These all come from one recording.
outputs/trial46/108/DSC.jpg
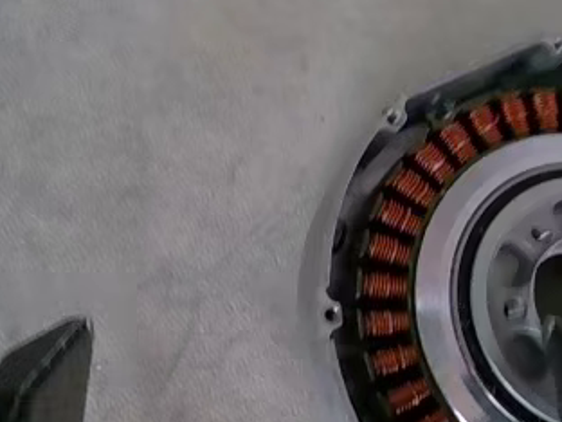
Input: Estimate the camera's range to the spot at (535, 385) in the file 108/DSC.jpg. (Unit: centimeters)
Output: 12.6 cm
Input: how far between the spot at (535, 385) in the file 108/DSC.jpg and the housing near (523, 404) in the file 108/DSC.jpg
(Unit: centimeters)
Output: 0.4 cm
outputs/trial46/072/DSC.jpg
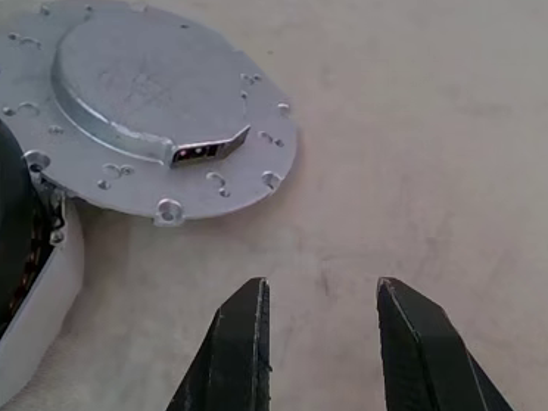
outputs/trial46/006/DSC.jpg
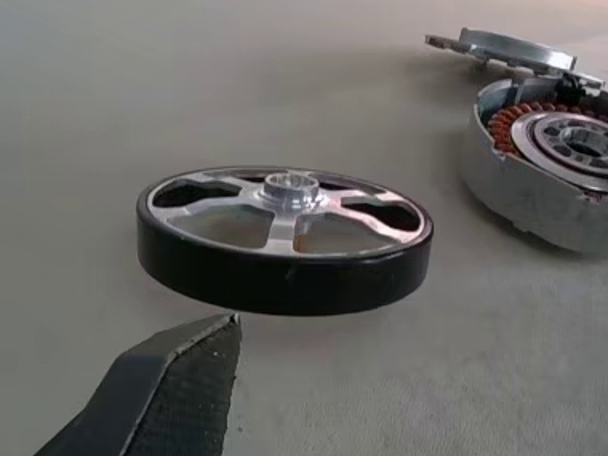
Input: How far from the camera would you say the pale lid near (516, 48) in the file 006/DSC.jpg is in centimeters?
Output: 30.1 cm
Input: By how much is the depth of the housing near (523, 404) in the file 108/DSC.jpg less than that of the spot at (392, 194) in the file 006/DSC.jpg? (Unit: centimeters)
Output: 7.0 cm
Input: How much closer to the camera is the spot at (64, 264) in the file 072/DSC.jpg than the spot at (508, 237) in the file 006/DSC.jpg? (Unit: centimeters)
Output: 9.0 cm
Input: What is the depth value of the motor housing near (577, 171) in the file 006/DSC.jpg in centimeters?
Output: 22.4 cm
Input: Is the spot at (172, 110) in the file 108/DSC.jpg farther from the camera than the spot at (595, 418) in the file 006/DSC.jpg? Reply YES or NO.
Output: NO
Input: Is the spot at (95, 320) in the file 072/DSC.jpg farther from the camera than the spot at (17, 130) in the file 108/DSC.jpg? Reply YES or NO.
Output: YES
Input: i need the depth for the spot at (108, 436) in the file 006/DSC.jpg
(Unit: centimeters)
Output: 6.5 cm
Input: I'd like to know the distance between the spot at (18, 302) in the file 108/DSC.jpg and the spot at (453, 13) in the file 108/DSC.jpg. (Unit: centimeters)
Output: 10.9 cm
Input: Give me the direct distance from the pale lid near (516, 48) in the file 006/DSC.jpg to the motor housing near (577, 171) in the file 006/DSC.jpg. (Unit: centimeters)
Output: 10.2 cm
